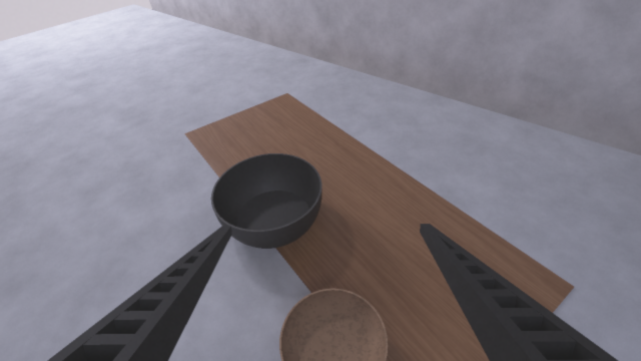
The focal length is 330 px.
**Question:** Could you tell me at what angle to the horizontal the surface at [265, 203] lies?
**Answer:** 0 degrees

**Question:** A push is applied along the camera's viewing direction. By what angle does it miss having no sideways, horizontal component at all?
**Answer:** 47 degrees

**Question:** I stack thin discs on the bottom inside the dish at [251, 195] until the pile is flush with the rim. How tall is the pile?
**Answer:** 5.6 cm

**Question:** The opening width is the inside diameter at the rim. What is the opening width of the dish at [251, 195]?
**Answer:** 13.5 cm

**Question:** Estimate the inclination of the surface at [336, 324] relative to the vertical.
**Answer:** 90 degrees

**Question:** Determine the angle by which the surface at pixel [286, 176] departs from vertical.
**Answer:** 22 degrees

